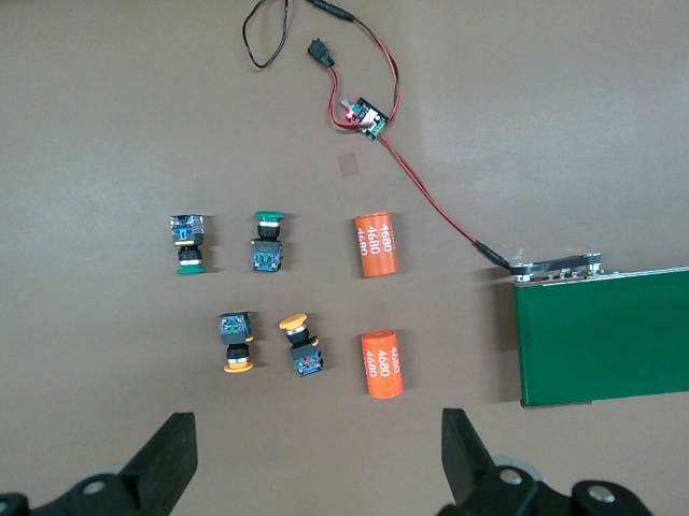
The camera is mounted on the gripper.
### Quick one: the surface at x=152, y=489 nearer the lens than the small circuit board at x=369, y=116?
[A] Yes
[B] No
A

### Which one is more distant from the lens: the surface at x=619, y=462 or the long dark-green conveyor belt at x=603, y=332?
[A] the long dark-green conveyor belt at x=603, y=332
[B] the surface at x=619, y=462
B

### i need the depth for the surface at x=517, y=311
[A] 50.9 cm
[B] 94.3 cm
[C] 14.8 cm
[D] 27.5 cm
A

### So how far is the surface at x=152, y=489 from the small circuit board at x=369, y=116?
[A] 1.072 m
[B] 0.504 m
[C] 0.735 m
B

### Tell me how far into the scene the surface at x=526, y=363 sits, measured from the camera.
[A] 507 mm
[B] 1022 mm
A

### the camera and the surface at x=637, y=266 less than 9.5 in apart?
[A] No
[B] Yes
A

